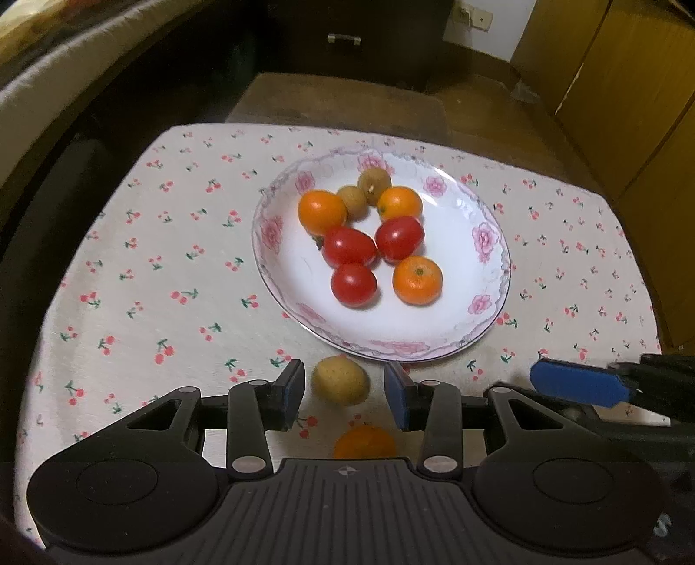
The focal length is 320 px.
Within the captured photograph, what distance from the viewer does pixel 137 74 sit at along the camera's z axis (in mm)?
284

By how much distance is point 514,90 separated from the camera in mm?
1035

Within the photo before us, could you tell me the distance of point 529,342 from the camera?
0.752 ft

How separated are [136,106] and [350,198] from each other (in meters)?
0.330

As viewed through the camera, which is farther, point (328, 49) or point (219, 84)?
point (328, 49)

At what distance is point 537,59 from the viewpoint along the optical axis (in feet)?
2.740

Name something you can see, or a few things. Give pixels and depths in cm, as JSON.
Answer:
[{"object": "white floral plate", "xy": [488, 243], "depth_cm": 23.7}]

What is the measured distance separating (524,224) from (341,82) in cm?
32.1

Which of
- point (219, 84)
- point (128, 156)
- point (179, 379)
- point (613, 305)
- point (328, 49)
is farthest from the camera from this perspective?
point (328, 49)

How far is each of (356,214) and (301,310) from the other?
9.5 centimetres

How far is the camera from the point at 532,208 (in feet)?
1.000

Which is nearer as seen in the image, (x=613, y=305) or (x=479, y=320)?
(x=479, y=320)

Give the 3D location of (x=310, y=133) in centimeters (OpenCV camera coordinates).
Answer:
(-3.8, -16.8, 31.1)

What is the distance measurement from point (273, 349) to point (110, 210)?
200 millimetres

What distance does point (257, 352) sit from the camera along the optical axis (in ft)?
0.652

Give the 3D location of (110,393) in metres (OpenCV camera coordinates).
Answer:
(-0.156, 0.066, 0.165)

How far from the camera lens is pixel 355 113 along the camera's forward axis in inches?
14.16

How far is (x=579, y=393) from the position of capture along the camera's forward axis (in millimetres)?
130
